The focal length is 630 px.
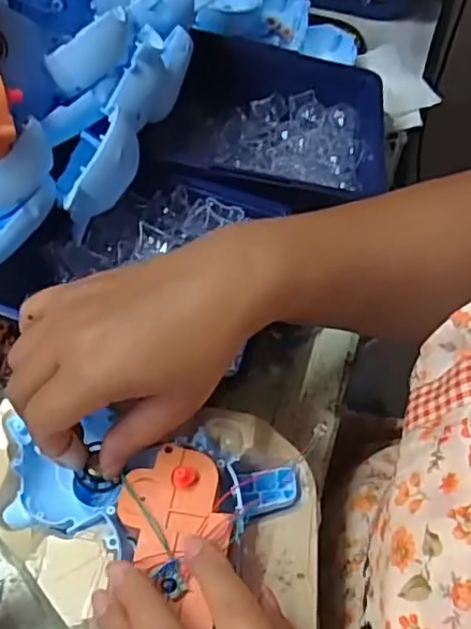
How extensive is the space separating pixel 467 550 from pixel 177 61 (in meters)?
0.344

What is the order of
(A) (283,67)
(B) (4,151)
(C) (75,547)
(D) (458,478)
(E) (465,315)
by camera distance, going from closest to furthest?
(D) (458,478) < (E) (465,315) < (C) (75,547) < (B) (4,151) < (A) (283,67)

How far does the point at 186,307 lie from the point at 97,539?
0.124 metres

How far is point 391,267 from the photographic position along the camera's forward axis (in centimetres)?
33.3

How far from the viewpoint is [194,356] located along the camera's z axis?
0.940ft

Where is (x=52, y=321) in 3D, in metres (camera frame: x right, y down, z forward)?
(-0.087, 0.005, 0.300)

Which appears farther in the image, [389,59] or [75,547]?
[389,59]

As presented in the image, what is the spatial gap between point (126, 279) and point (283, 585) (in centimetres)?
17.1

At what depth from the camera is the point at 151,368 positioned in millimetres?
278

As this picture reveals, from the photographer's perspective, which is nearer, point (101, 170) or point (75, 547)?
point (75, 547)

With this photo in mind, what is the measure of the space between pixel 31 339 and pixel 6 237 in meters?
0.079

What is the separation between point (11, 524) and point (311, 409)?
0.652 feet

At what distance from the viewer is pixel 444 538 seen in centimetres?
22.7

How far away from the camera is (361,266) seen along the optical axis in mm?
329

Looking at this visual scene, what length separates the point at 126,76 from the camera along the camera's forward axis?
0.392m

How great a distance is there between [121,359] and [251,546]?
0.123 meters

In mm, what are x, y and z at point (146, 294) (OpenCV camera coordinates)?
(-40, -7, 288)

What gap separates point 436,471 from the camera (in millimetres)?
246

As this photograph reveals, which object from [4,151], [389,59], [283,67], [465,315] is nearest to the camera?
[465,315]

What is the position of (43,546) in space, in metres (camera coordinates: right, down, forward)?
(-0.096, 0.116, 0.296)

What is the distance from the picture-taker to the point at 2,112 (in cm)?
32.3

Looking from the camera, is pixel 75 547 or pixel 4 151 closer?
pixel 75 547

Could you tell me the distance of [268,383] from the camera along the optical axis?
420 millimetres
